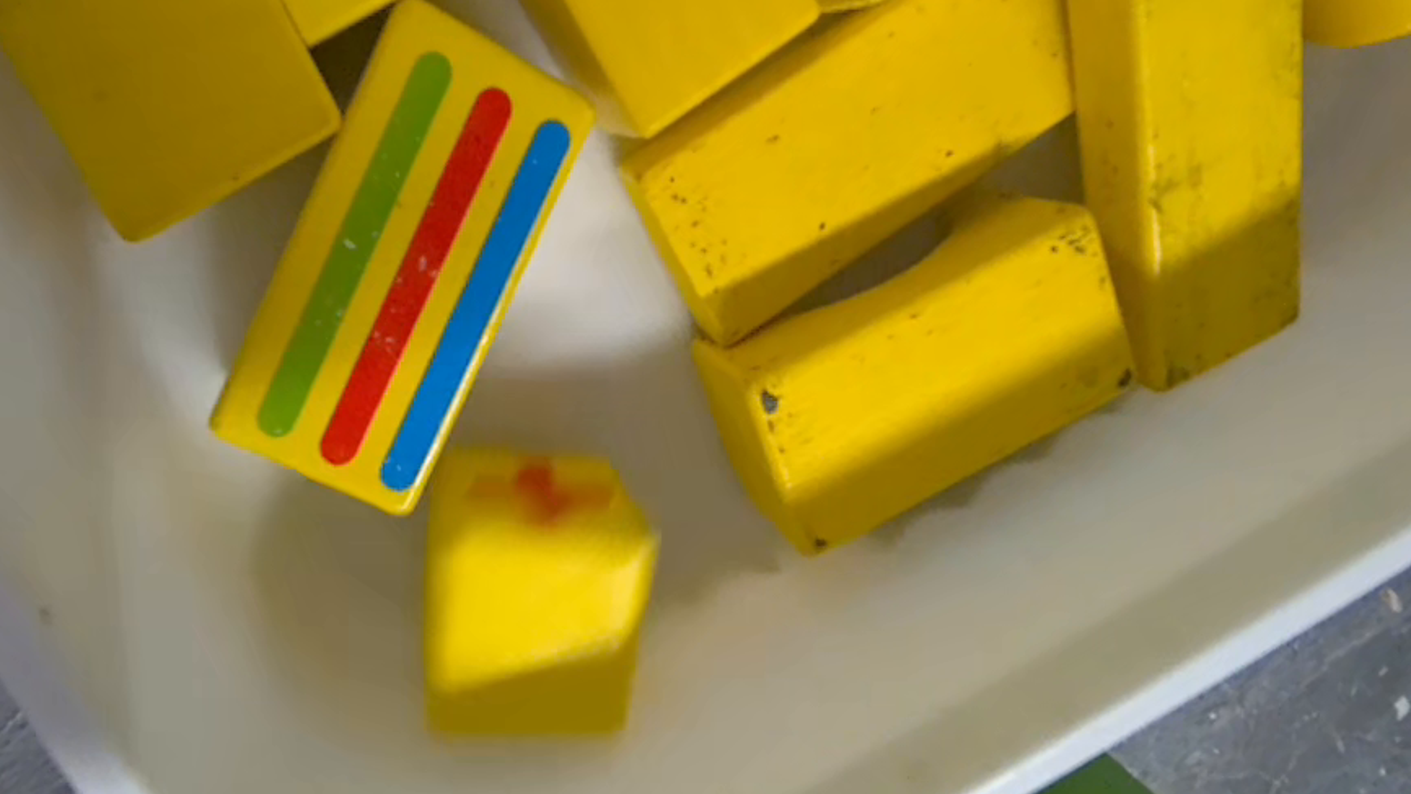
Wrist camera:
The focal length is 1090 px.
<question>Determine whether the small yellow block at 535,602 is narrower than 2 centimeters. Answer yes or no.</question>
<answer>no</answer>
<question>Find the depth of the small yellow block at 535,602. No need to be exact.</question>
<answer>0.15 meters</answer>
